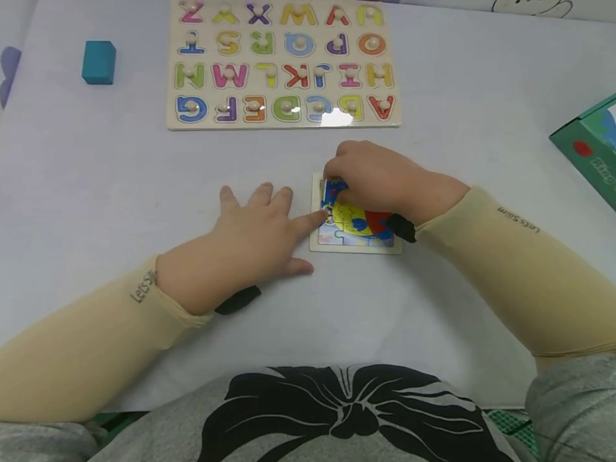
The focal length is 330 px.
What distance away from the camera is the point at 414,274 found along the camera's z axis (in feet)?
1.275

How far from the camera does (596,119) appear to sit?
390mm

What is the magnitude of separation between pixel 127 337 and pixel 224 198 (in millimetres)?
166

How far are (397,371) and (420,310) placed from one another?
0.354 feet

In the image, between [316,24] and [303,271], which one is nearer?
[303,271]

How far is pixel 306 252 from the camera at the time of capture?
1.285 feet

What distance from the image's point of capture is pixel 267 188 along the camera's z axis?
0.381 metres

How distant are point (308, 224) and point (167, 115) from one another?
0.808 ft

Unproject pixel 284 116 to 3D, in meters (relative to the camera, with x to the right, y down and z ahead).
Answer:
(-0.030, -0.162, 0.431)

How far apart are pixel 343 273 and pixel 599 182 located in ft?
1.189

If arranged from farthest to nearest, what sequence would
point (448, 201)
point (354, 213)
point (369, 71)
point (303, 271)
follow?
point (369, 71), point (354, 213), point (303, 271), point (448, 201)

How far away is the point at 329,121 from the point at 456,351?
13.59 inches

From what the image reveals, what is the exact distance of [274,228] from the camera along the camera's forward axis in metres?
0.318

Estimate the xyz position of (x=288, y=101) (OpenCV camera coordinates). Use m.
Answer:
(-0.025, -0.186, 0.435)

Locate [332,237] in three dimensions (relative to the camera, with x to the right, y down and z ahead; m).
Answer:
(0.030, 0.009, 0.396)

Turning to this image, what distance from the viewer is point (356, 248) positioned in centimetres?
39.3

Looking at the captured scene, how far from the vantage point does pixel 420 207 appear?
0.291 m

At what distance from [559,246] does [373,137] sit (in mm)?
266

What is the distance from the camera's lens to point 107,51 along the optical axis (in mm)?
444

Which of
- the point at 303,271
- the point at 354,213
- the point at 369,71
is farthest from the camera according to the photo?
the point at 369,71

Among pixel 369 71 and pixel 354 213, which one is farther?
pixel 369 71

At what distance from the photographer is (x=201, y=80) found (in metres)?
0.446
